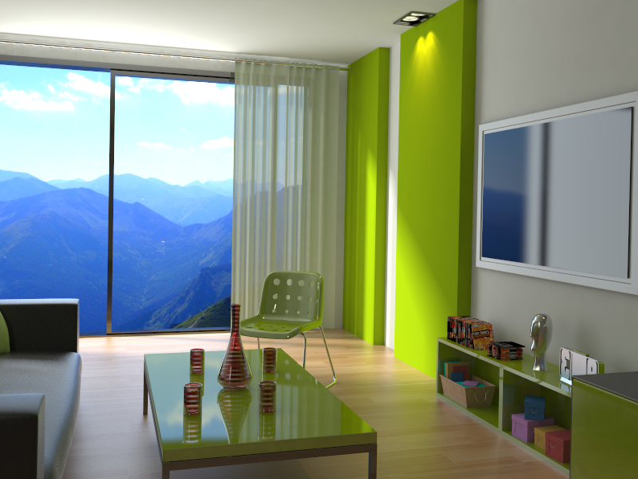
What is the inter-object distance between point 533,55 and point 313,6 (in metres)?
1.69

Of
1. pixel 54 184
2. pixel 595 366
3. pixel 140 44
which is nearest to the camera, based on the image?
pixel 595 366

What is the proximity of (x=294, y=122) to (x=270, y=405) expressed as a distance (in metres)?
4.20

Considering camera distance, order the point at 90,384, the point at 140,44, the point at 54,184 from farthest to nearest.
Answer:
the point at 54,184
the point at 140,44
the point at 90,384

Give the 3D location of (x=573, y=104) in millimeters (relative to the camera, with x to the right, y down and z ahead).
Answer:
(1345, -716, 3703)

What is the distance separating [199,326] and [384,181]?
747 centimetres

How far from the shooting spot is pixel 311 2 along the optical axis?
194 inches

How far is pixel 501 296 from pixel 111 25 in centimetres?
372

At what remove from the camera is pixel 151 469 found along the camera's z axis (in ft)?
10.9

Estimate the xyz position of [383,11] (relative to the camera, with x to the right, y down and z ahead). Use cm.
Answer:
(47, -165, 509)

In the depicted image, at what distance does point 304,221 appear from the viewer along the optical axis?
6.93 meters

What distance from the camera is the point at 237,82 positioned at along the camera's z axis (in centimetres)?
669

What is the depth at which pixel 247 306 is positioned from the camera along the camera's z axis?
6785mm

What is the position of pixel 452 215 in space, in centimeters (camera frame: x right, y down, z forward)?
(91, -16, 484)

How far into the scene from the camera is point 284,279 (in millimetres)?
5069

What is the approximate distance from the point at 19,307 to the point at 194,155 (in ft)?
28.9

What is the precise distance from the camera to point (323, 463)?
342cm

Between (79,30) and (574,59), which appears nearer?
(574,59)

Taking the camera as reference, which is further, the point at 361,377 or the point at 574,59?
the point at 361,377

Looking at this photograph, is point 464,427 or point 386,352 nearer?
point 464,427

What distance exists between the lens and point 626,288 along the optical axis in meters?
3.27

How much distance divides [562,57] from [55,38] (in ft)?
14.5

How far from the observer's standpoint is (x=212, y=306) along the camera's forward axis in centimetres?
1293
